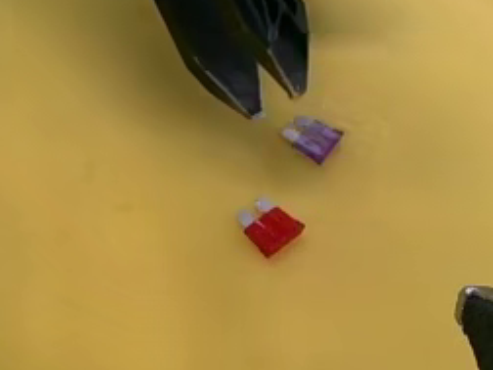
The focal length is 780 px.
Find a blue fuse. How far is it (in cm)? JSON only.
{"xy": [313, 136], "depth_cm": 28.7}
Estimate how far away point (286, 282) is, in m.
0.25
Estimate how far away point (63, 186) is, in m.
0.26
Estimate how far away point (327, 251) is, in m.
0.26
